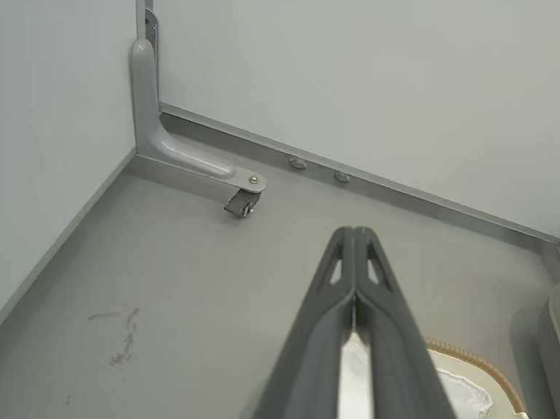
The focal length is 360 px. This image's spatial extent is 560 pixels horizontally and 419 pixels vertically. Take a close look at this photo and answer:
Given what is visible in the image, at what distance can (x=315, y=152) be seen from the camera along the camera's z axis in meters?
0.703

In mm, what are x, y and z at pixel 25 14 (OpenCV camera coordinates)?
(-198, -153, 306)

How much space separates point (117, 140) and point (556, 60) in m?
0.672

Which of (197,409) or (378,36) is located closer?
(197,409)

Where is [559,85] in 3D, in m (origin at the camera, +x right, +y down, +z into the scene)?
(0.459, -0.209, 0.511)

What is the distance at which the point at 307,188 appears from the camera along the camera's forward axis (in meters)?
0.757

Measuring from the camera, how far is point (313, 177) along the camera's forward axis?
2.574ft

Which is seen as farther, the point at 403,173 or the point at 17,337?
the point at 403,173

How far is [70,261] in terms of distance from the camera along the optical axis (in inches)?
21.43

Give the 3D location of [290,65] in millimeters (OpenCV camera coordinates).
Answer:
(20, -238, 594)

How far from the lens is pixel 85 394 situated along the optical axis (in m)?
0.438

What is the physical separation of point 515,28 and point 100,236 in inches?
27.45

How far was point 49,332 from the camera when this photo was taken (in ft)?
1.559

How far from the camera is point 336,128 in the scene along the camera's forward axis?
2.152 feet

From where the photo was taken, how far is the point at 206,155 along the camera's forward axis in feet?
2.025

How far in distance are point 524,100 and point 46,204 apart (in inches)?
27.47

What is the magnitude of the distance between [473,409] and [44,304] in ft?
1.857

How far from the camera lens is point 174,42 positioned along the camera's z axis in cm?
61.0

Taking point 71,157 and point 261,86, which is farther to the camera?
point 261,86

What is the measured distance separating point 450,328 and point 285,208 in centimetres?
38.3

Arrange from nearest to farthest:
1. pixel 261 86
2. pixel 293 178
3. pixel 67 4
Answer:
pixel 67 4 < pixel 261 86 < pixel 293 178

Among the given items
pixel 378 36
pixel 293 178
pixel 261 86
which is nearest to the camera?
pixel 378 36

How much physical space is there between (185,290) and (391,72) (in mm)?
471
